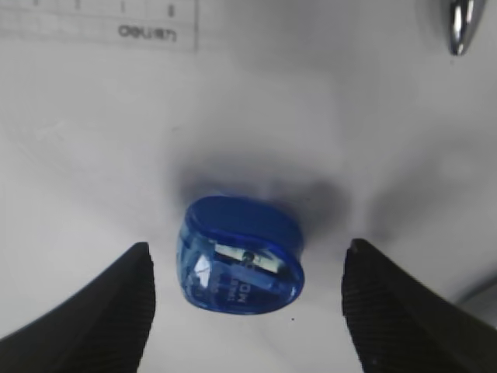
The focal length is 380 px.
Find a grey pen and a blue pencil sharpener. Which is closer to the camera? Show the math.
Grey pen: pixel (467, 12), depth ≈ 8.0 cm
Blue pencil sharpener: pixel (241, 246), depth ≈ 11.2 cm
Compare the depths: 8.0 < 11.2
Closer: grey pen
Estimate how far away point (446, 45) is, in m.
0.090
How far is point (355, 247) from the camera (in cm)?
10.9
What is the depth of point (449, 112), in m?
0.100
